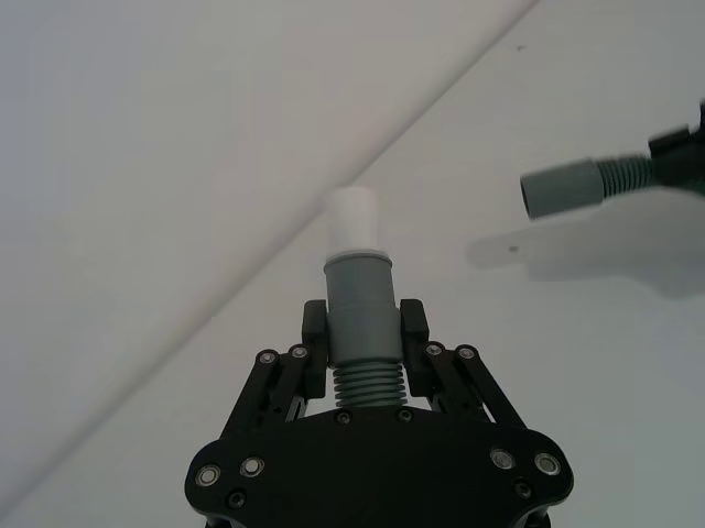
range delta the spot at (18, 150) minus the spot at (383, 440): 6.4 inches
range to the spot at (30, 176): 11.2 inches
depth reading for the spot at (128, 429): 11.2 inches
